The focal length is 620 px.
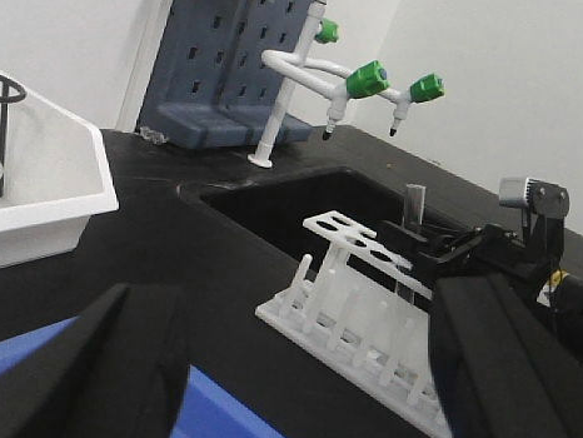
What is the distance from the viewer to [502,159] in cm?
150.8

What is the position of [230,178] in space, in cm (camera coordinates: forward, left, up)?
(91.9, 9.0, 6.0)

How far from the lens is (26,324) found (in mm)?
471

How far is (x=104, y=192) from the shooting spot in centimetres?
55.8

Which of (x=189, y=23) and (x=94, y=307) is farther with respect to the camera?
(x=189, y=23)

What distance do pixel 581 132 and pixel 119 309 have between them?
1.499 meters

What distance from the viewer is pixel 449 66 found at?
152.6 centimetres

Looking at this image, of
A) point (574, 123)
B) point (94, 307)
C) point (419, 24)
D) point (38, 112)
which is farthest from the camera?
point (419, 24)

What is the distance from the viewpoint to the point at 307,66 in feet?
3.305

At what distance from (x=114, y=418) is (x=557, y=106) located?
151.6cm

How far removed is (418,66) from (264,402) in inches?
49.13

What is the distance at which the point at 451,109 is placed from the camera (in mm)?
1545

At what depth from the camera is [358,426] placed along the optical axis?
505mm

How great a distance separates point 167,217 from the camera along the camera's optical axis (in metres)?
0.720

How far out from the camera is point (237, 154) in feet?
3.407

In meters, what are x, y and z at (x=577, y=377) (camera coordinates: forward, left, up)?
(0.091, -0.041, -0.023)

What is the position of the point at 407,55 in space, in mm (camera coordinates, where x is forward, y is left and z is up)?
(1572, -300, 423)

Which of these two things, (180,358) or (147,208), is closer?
(180,358)

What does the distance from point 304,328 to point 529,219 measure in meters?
0.218

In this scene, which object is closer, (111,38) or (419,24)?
(111,38)

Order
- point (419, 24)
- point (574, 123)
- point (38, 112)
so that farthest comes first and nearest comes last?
point (419, 24)
point (574, 123)
point (38, 112)

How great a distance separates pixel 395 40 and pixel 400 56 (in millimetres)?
45

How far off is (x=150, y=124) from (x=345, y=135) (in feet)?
2.129
